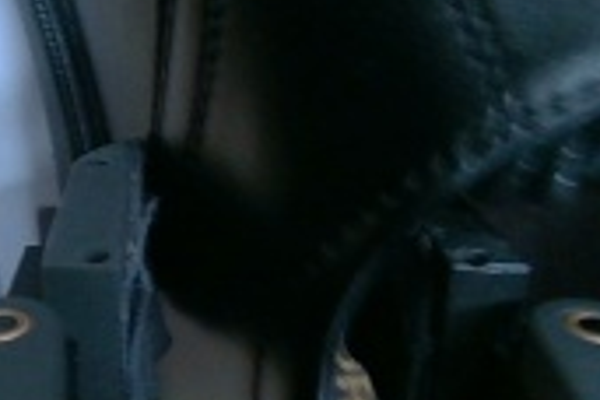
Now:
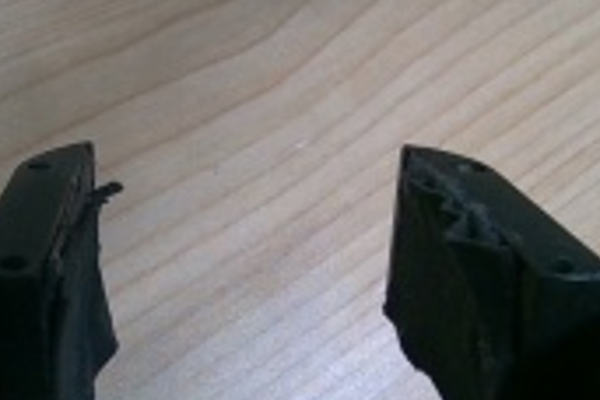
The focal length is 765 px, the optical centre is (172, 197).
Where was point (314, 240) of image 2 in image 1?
out of view
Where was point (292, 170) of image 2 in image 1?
out of view
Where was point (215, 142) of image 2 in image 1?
out of view
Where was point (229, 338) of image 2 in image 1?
out of view
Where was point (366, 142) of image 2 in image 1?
out of view
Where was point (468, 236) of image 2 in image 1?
on the gripper
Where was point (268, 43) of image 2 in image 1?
out of view
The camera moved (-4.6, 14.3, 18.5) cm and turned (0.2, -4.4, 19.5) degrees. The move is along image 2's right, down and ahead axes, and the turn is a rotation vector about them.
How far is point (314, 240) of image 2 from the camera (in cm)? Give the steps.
In image 1: out of view, so can't triangulate
Estimated depth ≈ 15.0 cm
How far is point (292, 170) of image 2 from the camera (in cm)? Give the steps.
In image 1: out of view, so can't triangulate
Estimated depth ≈ 14.9 cm
